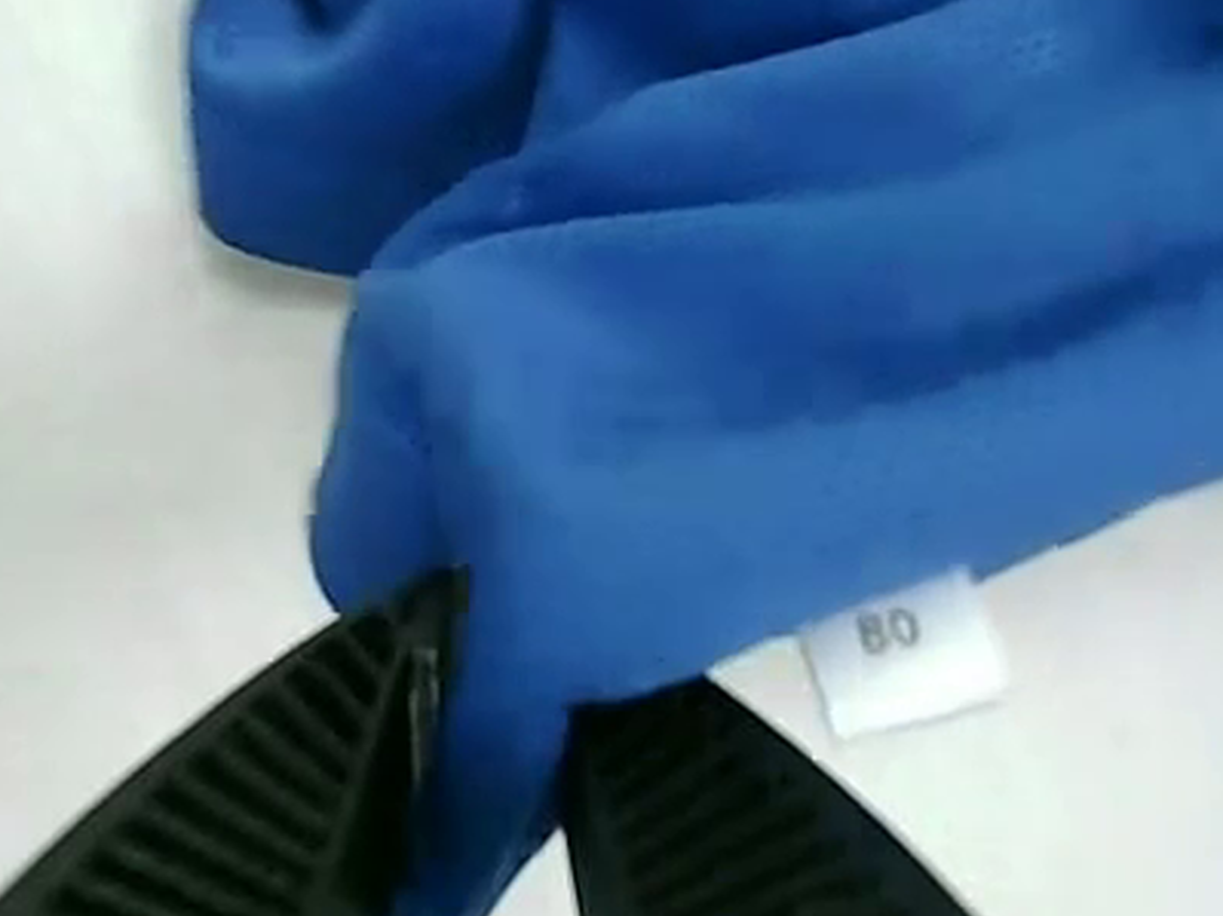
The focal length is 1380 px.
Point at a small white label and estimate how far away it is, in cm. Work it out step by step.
Position in the image: (899, 647)
Edge pixels: (817, 691), (993, 628)
Span in pixels = √((993 - 817)² + (691 - 628)²) = 187 px
True span ≈ 2.6 cm
Distance from the camera = focal length · true span / span in pixels = 1380 · 2.6 / 187 = 19.2 cm
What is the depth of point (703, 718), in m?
0.11
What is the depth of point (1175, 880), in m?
0.20
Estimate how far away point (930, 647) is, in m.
0.19
